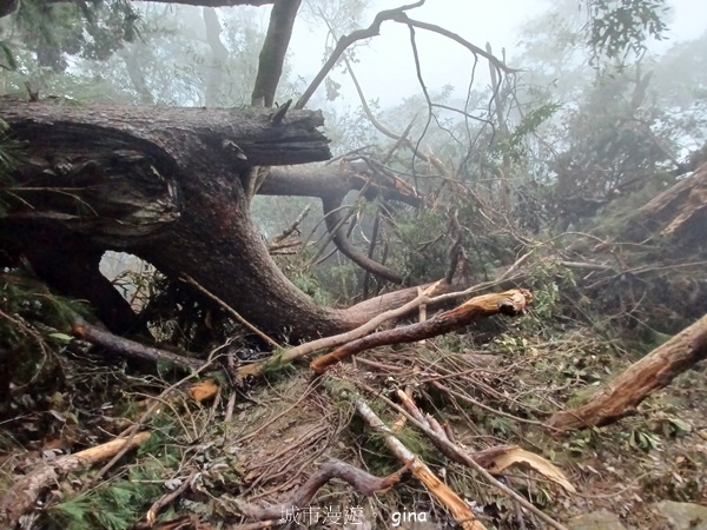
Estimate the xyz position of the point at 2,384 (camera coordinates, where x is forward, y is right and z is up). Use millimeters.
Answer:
(2352, -1990, -679)

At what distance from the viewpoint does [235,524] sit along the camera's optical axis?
6.02 feet

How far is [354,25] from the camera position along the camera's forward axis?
13.0m

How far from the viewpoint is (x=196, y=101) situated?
15266 millimetres

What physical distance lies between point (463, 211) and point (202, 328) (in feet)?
11.5

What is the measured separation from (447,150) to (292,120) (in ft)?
21.2

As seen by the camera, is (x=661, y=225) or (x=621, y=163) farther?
(x=621, y=163)

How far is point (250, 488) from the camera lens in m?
2.04

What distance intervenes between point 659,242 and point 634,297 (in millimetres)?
913

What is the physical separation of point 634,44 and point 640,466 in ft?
15.5

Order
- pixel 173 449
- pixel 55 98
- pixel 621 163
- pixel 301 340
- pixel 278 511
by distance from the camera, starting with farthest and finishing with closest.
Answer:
1. pixel 621 163
2. pixel 301 340
3. pixel 55 98
4. pixel 173 449
5. pixel 278 511

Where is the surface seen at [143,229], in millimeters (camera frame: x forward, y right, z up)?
(2953, -1499, 256)

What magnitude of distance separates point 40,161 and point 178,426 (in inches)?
74.3

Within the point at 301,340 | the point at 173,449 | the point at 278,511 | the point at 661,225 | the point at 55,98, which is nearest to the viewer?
the point at 278,511

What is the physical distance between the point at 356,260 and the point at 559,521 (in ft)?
13.9

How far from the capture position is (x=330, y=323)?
3994 millimetres

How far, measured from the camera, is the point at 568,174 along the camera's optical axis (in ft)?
21.0

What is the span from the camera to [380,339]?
245 centimetres

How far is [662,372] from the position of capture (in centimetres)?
220

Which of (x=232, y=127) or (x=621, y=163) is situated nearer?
(x=232, y=127)

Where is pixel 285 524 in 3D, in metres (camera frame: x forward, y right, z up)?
(1.80, -0.29, -1.13)

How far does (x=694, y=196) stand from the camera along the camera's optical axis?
191 inches

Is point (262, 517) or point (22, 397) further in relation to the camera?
point (22, 397)
